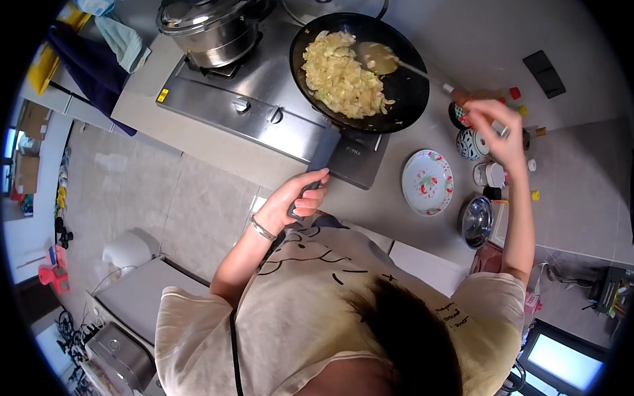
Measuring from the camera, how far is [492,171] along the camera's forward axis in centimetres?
52.3

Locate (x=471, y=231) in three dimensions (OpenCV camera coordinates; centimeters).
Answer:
(56.4, 12.5, 61.8)

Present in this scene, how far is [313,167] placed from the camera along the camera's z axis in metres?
0.362

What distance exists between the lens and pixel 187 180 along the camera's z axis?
4.269 feet

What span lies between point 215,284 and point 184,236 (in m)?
1.255

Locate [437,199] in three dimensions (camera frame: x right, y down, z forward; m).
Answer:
(0.376, 0.006, 0.584)

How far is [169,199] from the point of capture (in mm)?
1291

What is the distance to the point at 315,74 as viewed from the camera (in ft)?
1.396

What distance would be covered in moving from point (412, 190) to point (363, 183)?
151 millimetres

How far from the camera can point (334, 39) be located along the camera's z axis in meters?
0.423

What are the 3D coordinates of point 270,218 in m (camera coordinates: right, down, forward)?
(-0.076, 0.033, 0.340)

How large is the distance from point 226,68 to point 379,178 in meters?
0.548

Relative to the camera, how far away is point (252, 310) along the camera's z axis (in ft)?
0.682

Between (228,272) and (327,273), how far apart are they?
19.2cm

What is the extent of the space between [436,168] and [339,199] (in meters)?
0.328

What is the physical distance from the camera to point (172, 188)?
1282mm

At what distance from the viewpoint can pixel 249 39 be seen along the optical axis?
16.71 inches
